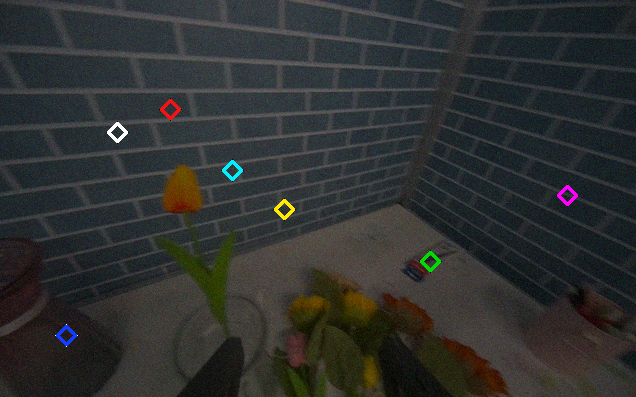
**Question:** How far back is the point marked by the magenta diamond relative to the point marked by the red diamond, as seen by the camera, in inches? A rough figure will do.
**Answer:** By about 4 inches.

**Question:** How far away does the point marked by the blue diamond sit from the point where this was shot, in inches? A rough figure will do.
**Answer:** Approximately 11 inches.

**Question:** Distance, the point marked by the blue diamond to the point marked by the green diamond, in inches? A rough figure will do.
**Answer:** Straight line: 26 inches.

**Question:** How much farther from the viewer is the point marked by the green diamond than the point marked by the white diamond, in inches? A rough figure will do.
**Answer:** It's 9 inches deeper.

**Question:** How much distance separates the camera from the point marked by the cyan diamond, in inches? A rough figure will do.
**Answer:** It's 18 inches away.

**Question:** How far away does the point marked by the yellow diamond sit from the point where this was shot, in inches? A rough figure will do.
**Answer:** I'd say 23 inches.

